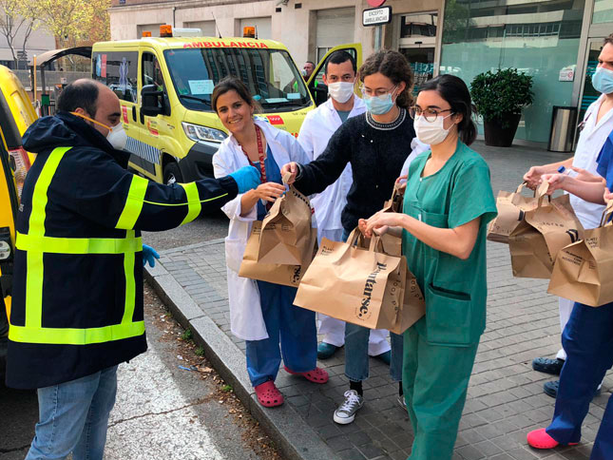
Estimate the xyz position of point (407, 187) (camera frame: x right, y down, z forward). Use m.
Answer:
(0.44, -0.18, 2.46)

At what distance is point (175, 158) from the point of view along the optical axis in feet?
24.5

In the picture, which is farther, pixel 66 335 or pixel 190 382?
pixel 190 382

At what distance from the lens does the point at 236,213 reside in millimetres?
2912

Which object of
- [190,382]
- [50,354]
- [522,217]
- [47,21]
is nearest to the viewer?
[50,354]

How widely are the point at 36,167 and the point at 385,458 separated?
2137mm

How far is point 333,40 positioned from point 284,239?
60.7ft

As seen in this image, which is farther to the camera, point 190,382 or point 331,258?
point 190,382

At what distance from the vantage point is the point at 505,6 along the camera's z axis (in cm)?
1348

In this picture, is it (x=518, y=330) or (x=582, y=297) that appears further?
(x=518, y=330)

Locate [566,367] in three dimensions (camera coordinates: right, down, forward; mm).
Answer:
(1302, 689, 2863)

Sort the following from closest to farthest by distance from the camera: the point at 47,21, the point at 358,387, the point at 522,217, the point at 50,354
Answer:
the point at 50,354, the point at 522,217, the point at 358,387, the point at 47,21

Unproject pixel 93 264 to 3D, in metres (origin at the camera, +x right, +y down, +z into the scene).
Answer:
(-0.82, 0.13, 2.14)

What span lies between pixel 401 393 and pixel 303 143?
1.69 m

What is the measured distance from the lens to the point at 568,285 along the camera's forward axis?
2438 millimetres

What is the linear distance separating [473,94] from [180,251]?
920 centimetres

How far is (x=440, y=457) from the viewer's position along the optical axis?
229cm

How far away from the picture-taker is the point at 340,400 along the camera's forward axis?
3367 millimetres

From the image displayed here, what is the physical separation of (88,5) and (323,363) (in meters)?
42.2

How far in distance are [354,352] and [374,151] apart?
1.13 m

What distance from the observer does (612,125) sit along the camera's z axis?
326 cm

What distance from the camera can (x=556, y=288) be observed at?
2.47m

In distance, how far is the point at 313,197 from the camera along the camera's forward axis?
149 inches
